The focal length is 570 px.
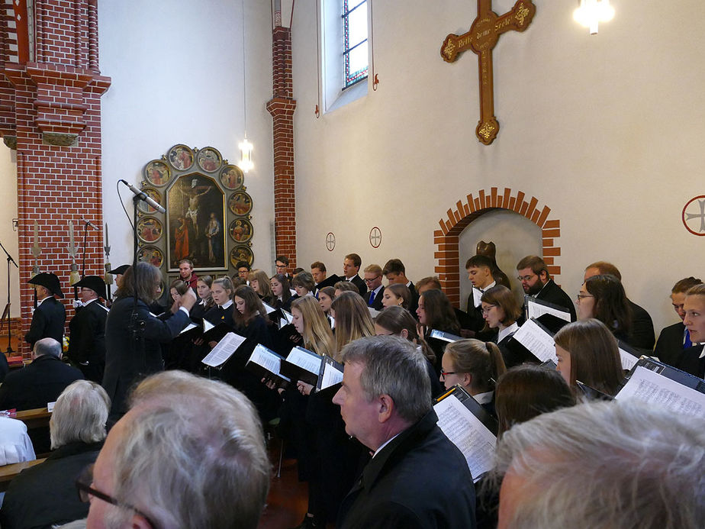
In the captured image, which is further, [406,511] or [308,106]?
[308,106]

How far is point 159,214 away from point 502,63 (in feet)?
24.0

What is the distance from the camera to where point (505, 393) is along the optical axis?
88.5 inches

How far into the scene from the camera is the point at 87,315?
22.2ft

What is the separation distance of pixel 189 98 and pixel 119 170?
2.10 metres

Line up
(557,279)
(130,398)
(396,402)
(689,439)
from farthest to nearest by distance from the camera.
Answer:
1. (557,279)
2. (396,402)
3. (130,398)
4. (689,439)

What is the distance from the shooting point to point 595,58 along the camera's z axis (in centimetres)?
614

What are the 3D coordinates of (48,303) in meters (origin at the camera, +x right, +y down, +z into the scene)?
(-3.95, 0.51, 7.45)

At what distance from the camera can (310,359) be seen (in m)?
3.77

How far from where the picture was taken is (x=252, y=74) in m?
12.3

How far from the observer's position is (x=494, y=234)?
7.75m

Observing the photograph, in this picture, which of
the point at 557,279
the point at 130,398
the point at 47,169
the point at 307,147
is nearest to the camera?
the point at 130,398

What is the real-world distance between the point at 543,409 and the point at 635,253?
4.19 metres

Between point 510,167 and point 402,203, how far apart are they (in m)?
2.28

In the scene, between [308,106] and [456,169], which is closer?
[456,169]

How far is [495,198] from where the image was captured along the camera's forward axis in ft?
24.3

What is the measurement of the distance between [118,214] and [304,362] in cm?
833

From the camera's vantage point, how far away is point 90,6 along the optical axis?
995 centimetres

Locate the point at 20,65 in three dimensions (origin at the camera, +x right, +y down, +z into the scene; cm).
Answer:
(-551, -330, 950)

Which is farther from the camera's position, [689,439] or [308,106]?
[308,106]

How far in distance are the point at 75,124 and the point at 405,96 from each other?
218 inches

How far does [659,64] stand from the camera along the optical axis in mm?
5531

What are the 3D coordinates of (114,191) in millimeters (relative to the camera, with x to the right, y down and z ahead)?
(-4491, -1370, 10820)
